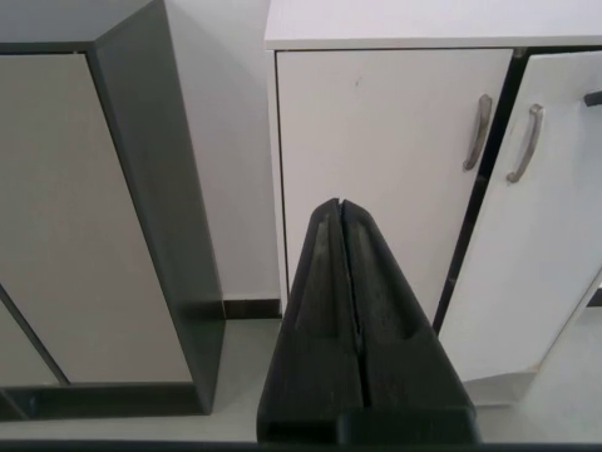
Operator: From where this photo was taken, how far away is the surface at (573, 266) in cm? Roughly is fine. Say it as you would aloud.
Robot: Seventy-three centimetres.
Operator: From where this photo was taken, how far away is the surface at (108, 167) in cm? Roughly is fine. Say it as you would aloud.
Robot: Fifty-one centimetres.
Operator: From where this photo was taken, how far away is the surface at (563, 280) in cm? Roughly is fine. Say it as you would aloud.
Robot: Seventy-six centimetres.
